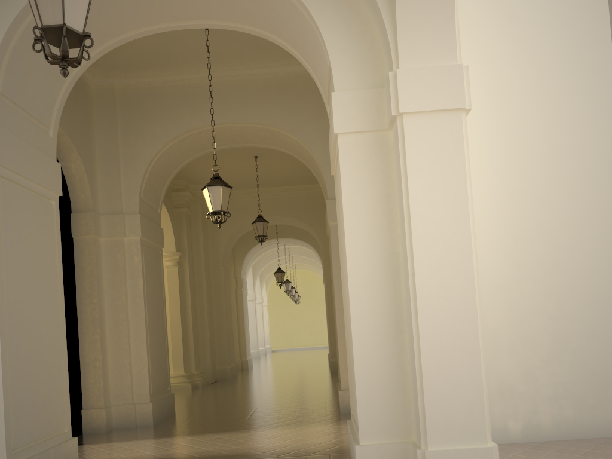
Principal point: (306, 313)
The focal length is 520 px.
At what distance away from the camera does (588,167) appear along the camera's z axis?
665cm

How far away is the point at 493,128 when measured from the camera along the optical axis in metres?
6.70

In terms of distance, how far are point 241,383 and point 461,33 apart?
40.4 ft

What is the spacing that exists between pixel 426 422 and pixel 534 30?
5.32 m

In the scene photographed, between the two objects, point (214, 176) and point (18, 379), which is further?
point (214, 176)

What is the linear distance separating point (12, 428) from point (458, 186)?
514cm

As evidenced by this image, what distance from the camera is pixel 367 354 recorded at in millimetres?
5268

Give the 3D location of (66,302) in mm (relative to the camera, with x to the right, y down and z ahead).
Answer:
(-4178, -180, 9135)

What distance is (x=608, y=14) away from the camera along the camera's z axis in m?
6.70

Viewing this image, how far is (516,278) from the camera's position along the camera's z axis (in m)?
6.64

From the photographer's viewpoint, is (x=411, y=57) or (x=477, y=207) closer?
(x=411, y=57)

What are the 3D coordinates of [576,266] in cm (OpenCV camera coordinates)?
(342, -59, 662)

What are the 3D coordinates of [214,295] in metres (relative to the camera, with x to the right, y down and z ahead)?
(-3.21, -0.61, 18.42)

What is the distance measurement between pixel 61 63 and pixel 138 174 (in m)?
6.99

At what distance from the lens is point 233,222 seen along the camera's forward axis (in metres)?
18.5

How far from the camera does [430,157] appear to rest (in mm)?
4908

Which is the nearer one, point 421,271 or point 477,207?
point 421,271

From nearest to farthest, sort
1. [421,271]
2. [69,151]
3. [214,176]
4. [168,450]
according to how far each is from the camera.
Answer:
[421,271]
[168,450]
[214,176]
[69,151]

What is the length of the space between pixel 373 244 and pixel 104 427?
21.5ft

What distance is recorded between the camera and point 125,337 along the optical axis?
978 cm

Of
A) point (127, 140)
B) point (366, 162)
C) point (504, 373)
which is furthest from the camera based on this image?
point (127, 140)

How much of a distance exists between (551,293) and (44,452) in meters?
6.39

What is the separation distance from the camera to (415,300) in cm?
491
